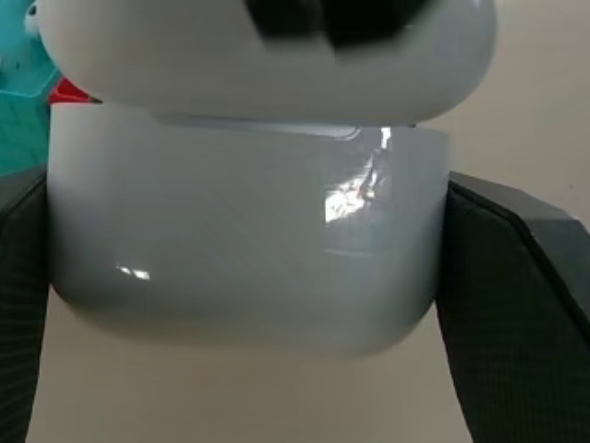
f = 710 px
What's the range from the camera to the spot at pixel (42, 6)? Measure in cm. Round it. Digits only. 8
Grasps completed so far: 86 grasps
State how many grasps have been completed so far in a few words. 86 grasps
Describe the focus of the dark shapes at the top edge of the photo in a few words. blurry, out of focus
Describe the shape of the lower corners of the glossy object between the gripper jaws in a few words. smoothly rounded
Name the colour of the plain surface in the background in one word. beige
